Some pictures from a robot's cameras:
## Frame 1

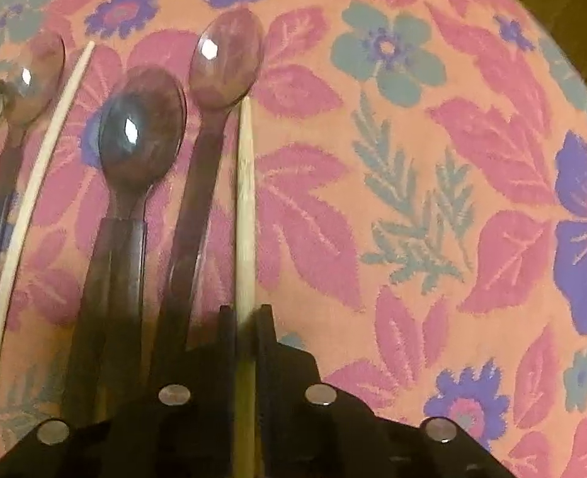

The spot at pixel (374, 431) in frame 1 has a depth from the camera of 7.1 cm.
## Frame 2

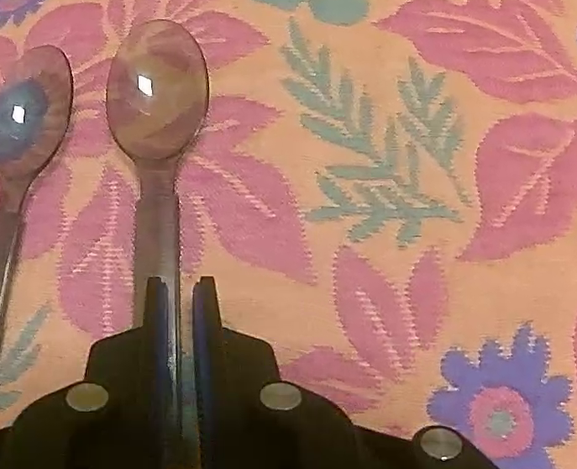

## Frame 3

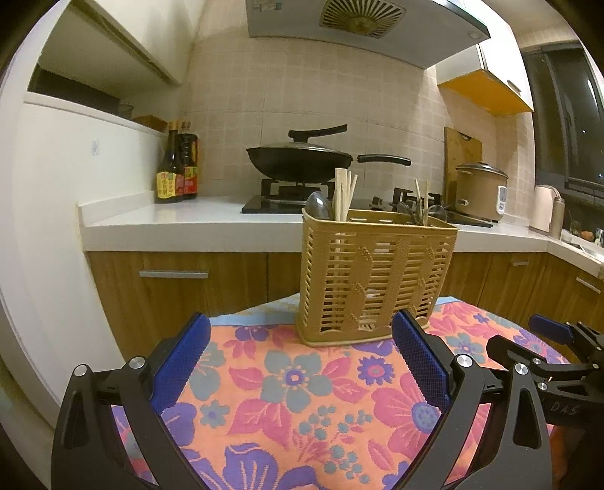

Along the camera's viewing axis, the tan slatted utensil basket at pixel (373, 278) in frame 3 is 22.9 cm out.
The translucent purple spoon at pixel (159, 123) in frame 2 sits 14.9 cm from the camera.
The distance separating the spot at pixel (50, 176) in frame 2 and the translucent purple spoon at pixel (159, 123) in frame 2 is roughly 4.2 cm.
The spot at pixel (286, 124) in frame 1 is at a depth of 15.4 cm.
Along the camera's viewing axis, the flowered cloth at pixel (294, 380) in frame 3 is 19.9 cm out.
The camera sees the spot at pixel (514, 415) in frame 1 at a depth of 13.0 cm.
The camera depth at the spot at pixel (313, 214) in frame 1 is 14.5 cm.
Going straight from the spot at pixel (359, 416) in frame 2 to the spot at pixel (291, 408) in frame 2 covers 4.7 cm.
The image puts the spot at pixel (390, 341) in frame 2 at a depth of 13.0 cm.
